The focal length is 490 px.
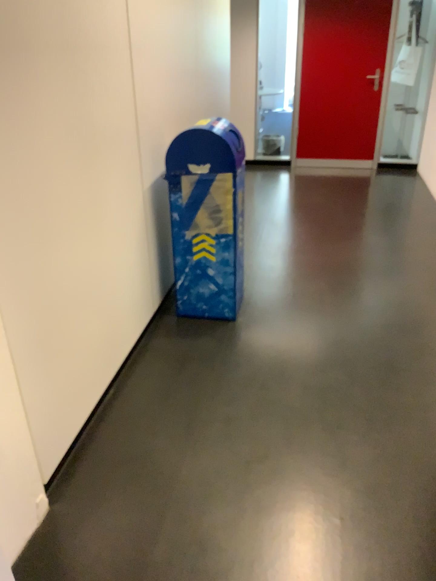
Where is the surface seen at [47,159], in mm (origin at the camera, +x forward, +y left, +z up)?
(1572, 544, 402)

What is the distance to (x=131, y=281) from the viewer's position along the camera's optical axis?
7.92 ft

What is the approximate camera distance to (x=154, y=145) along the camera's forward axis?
103 inches

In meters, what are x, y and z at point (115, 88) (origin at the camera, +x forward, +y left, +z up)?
(2.06, 0.43, 0.82)

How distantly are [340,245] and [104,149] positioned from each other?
94.1 inches

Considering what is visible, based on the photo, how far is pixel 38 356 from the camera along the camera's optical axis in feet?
5.32

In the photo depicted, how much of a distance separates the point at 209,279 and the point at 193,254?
0.56 feet

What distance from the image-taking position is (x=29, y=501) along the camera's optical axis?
160 cm

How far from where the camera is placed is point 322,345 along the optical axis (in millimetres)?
2643

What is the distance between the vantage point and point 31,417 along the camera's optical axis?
63.5 inches

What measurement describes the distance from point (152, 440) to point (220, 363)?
2.03ft

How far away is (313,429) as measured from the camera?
2.08 metres

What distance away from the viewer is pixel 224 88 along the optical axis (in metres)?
4.28

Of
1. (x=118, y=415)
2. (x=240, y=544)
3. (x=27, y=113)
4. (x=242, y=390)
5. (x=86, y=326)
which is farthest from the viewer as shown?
(x=242, y=390)

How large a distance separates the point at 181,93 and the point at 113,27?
1002 mm

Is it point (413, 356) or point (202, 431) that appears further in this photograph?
point (413, 356)

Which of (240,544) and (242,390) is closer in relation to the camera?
(240,544)

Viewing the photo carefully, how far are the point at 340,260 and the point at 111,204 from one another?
2046 millimetres

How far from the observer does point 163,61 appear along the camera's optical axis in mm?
2613

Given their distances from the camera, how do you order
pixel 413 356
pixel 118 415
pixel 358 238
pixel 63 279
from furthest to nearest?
pixel 358 238 > pixel 413 356 > pixel 118 415 > pixel 63 279

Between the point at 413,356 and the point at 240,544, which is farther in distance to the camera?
the point at 413,356

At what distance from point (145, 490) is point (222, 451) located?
342mm

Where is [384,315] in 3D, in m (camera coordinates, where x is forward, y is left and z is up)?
(2.90, -0.99, -0.19)
